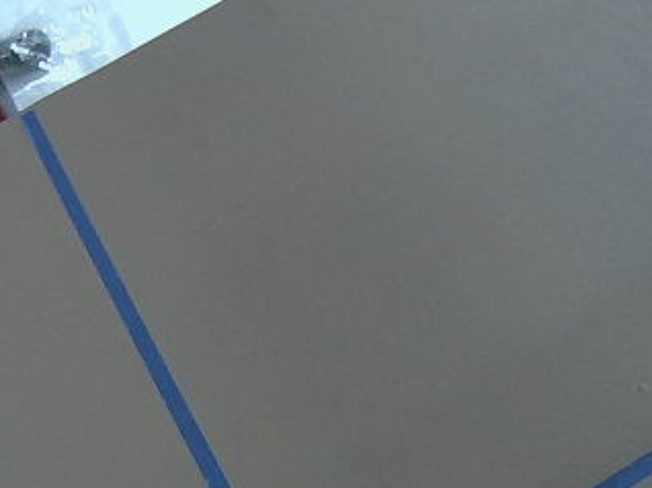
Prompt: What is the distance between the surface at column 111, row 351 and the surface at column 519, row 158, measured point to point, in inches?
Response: ~10.0 inches

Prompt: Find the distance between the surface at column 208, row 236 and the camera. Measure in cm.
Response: ~55.9 centimetres

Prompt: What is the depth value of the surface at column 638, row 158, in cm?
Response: ~53.6 centimetres

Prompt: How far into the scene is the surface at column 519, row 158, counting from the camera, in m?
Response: ~0.549 metres

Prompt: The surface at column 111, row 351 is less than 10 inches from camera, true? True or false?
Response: false

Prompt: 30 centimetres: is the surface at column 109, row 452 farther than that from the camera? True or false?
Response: true

